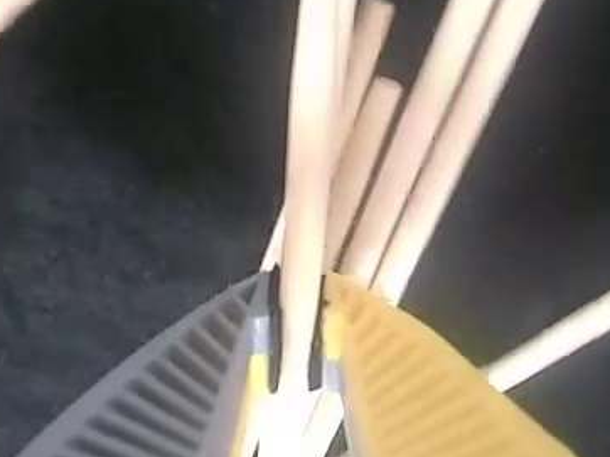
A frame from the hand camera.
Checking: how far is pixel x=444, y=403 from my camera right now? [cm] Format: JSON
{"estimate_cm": 9.8}
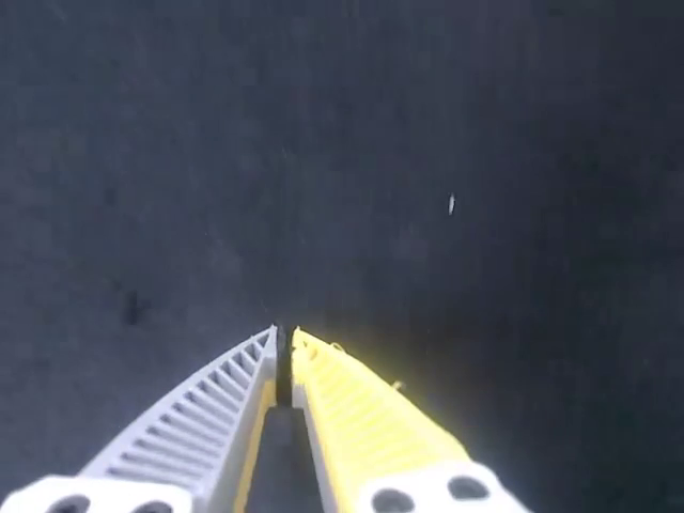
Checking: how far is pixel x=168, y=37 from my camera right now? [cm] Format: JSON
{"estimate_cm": 16.2}
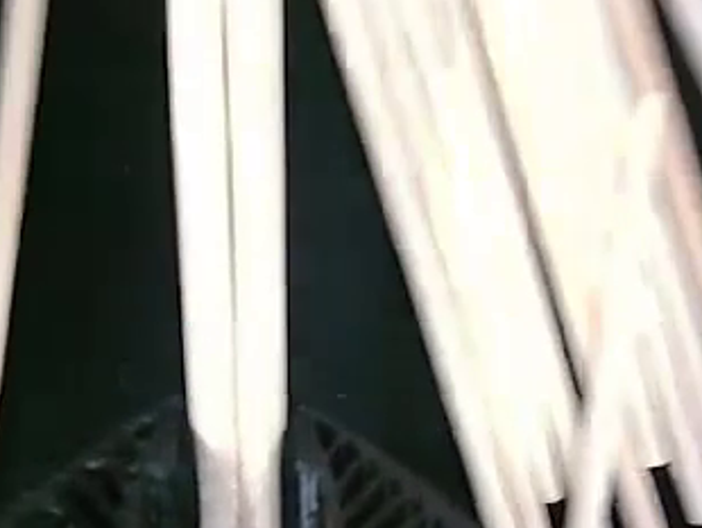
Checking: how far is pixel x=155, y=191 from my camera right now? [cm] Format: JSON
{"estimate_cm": 17.4}
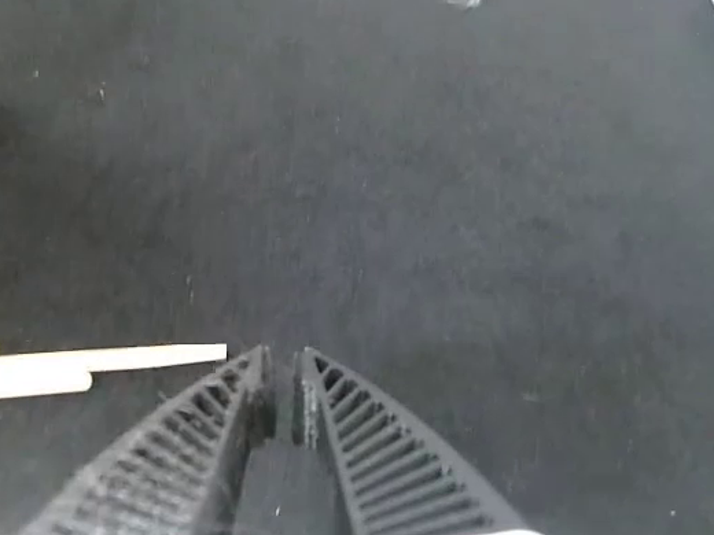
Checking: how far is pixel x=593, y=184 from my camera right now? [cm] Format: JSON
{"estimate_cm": 23.1}
